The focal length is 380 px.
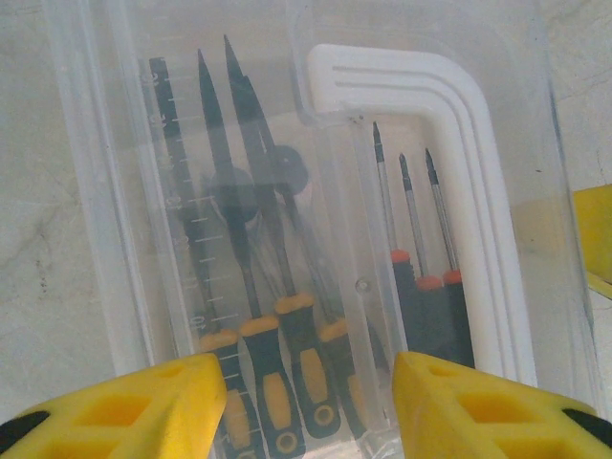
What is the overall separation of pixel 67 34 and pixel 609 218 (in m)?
0.262

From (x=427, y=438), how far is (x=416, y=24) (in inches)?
9.26

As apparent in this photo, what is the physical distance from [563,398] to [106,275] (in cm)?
20.2

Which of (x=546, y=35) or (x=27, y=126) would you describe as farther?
(x=546, y=35)

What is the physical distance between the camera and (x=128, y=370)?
0.203 metres

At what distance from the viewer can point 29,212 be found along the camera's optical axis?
196 mm

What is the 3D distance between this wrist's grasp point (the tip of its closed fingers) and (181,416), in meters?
0.033

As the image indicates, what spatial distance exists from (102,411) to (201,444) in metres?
0.024

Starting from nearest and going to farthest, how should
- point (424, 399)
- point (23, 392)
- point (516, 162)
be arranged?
point (424, 399), point (23, 392), point (516, 162)

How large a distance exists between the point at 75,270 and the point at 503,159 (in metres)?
0.267

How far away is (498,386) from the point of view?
7.1cm

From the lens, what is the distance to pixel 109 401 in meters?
0.070

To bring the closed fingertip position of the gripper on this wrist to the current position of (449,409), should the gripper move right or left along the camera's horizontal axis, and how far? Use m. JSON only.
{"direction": "right", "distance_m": 0.025}

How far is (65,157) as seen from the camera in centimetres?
19.9

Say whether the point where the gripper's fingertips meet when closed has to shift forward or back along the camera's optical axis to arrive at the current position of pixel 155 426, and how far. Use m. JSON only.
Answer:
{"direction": "back", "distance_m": 0.033}

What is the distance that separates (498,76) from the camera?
0.244 metres

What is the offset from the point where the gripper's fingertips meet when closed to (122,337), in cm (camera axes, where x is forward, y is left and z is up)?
(11.0, 9.7, -2.3)

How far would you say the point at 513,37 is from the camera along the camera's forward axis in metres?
0.248

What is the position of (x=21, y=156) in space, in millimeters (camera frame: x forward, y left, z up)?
(195, 147, 39)

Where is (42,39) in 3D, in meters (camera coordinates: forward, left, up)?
(0.197, 0.137, 0.101)

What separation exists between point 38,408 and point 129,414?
0.015 meters

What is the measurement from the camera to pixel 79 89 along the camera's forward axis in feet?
0.655

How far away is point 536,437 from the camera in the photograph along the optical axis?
0.057 m

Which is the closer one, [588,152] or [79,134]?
[79,134]

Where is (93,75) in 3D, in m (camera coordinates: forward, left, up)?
(0.200, 0.112, 0.084)

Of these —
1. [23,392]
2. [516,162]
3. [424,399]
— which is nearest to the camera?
[424,399]
